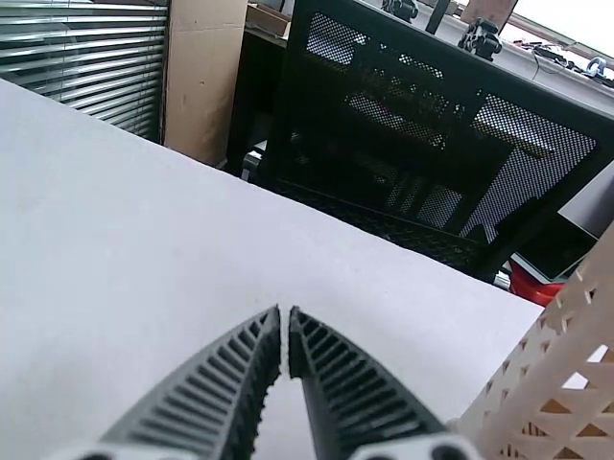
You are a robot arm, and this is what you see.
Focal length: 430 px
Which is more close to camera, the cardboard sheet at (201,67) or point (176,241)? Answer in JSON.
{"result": "point (176,241)"}
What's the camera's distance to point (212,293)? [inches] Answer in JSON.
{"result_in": 11.0}
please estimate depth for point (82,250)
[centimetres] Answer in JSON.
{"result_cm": 27.3}
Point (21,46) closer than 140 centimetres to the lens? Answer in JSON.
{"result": true}
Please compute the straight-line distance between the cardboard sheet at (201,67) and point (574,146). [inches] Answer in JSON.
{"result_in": 32.1}
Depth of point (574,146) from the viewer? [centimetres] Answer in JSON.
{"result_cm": 52.6}
